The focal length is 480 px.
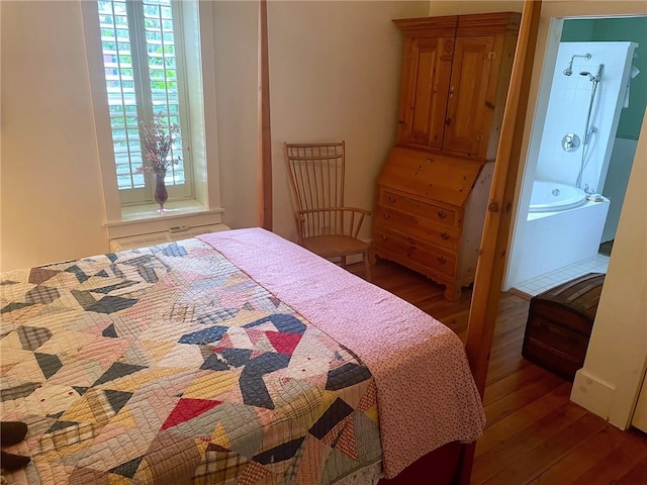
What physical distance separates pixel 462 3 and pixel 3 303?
3.35 m

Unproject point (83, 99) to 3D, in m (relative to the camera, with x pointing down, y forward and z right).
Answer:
(-0.76, 2.54, -1.28)

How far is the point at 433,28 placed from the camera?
327cm

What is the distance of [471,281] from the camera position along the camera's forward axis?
338 centimetres

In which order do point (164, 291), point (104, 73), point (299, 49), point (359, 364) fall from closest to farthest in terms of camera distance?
point (359, 364) → point (164, 291) → point (104, 73) → point (299, 49)

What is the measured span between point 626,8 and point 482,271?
1.93 m

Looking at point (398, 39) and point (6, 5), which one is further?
point (398, 39)

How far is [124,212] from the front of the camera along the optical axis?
116 inches

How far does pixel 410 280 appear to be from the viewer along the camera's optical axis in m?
3.61

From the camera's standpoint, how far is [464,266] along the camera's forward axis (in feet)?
10.8

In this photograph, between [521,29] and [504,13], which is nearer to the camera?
[521,29]

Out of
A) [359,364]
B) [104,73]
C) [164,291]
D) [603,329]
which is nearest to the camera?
[359,364]

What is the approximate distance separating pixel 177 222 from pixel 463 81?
6.80 feet

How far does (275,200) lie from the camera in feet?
11.3

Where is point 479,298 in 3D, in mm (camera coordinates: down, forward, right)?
(187, 1598, 521)

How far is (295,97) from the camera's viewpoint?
3.29 metres

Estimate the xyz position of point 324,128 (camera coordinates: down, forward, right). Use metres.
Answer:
(-0.83, 3.49, 0.00)

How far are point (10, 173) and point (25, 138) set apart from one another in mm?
195

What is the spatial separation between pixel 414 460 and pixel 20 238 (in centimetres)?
233

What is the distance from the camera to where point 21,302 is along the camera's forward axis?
5.36ft

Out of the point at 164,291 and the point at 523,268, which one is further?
the point at 523,268

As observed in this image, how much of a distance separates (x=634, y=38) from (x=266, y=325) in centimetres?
432

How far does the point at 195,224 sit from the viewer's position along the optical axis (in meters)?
3.05
